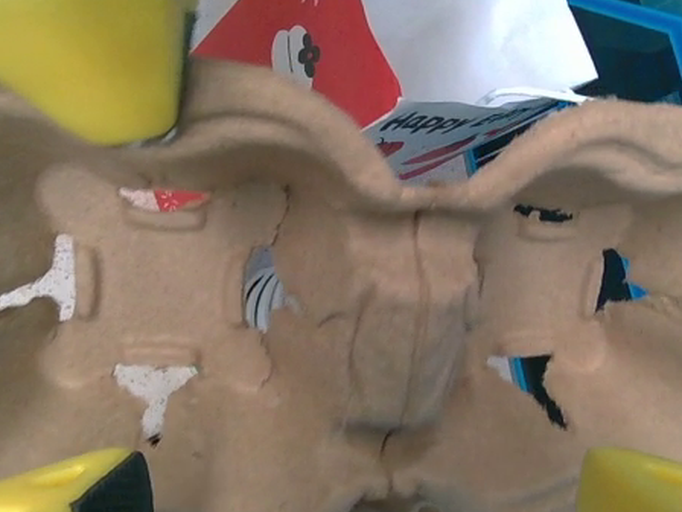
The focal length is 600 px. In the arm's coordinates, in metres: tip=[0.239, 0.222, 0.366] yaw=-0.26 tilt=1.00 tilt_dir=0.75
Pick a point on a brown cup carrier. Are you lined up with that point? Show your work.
Brown cup carrier: at (361, 419)
Going straight down, the gripper lands at: (205, 473)
Error right in the image ≈ 0.022 m
Error up in the image ≈ 0.011 m
Image right, in the arm's axes = (cos(yaw), sin(yaw)) = (cos(-0.26), sin(-0.26)) = (0.966, -0.257)
Image up, in the arm's axes = (-sin(yaw), cos(yaw)) = (0.257, 0.966)
Move = error right * image right + error up * image up = 0.022 * (0.966, -0.257) + 0.011 * (0.257, 0.966) = (0.024, 0.005) m
New position = tip + move = (0.239, 0.222) + (0.024, 0.005) = (0.263, 0.227) m
Length of the move = sqrt(0.024^2 + 0.005^2) = 0.025 m
Lined up (within 0.02 m)? 0.025 >= 0.02, so no
